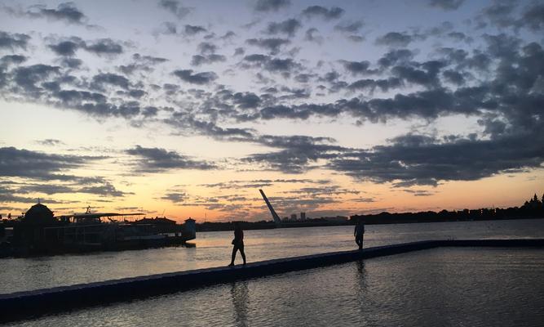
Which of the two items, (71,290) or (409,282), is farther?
(409,282)

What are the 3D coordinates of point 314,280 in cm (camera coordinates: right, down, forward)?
(158, 435, 1744)

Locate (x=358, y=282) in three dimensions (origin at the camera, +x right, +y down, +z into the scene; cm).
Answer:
(303, 416, 1644)

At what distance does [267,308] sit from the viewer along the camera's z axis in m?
11.9

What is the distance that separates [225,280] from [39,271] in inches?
1417

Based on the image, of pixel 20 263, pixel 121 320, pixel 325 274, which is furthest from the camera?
pixel 20 263

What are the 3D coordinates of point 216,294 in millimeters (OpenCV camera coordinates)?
(-1730, 4084, 14633)

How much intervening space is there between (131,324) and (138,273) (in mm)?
29242

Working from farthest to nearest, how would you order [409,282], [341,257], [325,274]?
[341,257] > [325,274] > [409,282]

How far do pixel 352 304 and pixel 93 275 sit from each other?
3131 cm

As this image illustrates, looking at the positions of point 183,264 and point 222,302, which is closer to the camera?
point 222,302

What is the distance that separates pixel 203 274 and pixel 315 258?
741cm

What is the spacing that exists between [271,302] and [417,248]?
22.3 meters

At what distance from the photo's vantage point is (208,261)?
5028 centimetres

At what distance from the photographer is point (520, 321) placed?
9.41 metres

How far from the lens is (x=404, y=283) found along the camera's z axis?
15867 millimetres

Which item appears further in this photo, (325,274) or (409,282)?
(325,274)

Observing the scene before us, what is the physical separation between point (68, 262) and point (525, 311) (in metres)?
59.8

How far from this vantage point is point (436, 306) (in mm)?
11422

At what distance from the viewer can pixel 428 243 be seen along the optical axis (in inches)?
1346

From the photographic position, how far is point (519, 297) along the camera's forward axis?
12312 millimetres

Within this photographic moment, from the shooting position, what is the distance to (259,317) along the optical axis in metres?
10.7

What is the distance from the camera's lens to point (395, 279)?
17.1 metres
